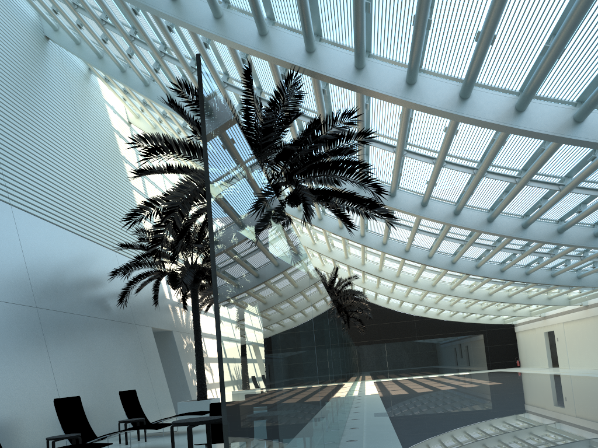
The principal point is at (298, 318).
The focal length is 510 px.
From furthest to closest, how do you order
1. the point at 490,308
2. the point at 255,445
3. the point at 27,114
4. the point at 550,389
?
the point at 490,308 → the point at 550,389 → the point at 27,114 → the point at 255,445

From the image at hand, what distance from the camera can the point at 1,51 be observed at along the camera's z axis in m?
13.7

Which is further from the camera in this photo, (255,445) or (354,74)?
(354,74)

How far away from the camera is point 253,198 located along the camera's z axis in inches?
117

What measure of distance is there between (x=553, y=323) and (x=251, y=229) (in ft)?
103

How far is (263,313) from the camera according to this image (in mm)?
2946

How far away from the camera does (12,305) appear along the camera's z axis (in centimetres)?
1071

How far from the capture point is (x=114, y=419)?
1329 centimetres

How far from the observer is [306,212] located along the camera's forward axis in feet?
25.9

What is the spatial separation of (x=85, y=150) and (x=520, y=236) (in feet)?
46.2

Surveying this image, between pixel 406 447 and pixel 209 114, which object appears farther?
pixel 406 447

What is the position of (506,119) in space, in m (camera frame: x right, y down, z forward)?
(3.52, -3.39, 8.66)

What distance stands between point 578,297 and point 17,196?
24.7 m

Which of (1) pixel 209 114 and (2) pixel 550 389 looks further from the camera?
(2) pixel 550 389

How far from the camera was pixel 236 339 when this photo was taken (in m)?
2.26

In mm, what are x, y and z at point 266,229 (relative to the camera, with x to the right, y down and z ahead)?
(-215, -581, 3318)

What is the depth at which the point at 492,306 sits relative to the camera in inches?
1257

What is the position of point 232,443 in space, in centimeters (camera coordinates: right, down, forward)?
(-26, 50, 202)

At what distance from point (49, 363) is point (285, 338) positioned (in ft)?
30.9

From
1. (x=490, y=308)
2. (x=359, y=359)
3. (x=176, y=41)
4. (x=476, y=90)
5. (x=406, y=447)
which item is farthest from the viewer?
(x=359, y=359)

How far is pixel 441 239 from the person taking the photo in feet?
57.6

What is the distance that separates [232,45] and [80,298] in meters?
7.61

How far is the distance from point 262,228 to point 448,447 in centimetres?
555
